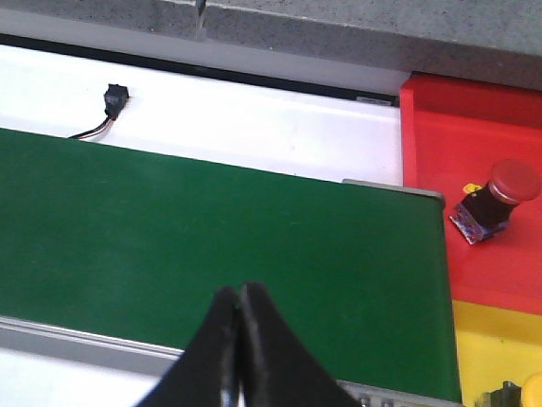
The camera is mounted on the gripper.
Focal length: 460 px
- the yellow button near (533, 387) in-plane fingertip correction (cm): right 17, down 13
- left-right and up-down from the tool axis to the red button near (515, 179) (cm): right 21, down 5
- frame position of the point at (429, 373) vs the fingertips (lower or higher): lower
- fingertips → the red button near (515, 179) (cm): 33
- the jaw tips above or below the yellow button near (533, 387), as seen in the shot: above
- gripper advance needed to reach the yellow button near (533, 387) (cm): 12
